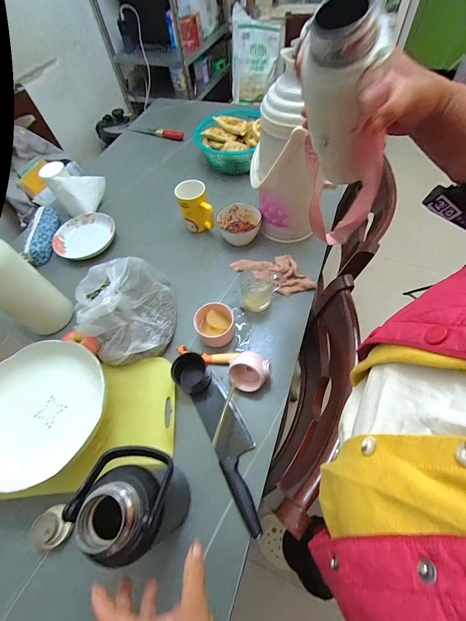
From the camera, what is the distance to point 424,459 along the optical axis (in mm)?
189

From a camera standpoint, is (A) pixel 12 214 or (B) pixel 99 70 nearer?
(A) pixel 12 214

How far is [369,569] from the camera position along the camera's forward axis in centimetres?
17.9

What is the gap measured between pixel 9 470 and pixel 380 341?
571mm

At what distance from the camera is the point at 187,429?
0.53 m

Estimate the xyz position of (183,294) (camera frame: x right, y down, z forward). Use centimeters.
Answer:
(-12.3, -3.8, 67.9)

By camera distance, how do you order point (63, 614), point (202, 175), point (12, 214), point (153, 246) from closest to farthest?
point (63, 614) < point (153, 246) < point (202, 175) < point (12, 214)

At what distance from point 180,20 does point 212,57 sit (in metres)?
0.33

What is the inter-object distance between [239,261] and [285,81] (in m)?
0.36

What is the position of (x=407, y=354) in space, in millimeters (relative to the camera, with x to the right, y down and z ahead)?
(149, 38, 235)

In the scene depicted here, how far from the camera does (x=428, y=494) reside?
0.571ft

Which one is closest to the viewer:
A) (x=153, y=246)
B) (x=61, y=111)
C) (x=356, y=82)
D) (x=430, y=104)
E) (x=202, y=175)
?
(x=356, y=82)

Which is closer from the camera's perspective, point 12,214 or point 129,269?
point 129,269

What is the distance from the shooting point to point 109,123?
4.915 ft

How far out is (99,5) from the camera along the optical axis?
1397 millimetres

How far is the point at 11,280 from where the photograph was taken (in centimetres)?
53.2

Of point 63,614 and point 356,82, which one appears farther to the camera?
point 63,614

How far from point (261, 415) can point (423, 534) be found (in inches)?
14.31

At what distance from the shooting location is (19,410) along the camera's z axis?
0.49 meters

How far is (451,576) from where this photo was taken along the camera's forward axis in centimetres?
14.3

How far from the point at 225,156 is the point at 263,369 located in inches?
25.83

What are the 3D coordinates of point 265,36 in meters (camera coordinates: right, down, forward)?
(0.174, -1.454, 1.458)

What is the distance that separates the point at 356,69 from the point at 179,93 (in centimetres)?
170.7
